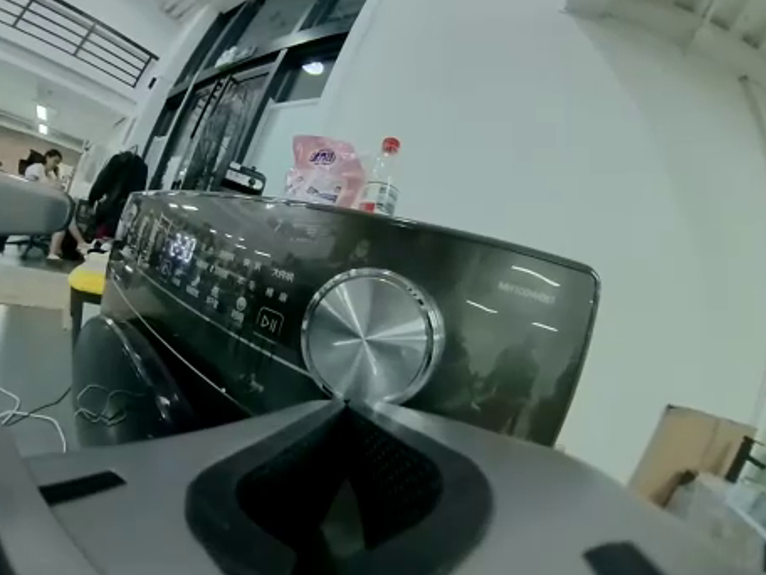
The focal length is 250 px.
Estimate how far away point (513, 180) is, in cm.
77.4
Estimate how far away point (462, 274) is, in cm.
11.1
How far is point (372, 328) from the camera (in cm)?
10.3
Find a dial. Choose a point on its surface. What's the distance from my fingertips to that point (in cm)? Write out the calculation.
Where the fingertips would meet: at (338, 396), depth ~ 10.7 cm
Dial: at (372, 332), depth ~ 10.3 cm
Forward = object depth - fingertip depth = 10.3 - 10.7 = -0.4 cm
Right of the fingertips ~ 1.4 cm
Down from the fingertips ~ -3.0 cm
Straight-line distance = sqrt(forward**2 + right**2 + down**2) = sqrt((-0.4)**2 + 1.4**2 + (-3.0)**2) = 3.3 cm
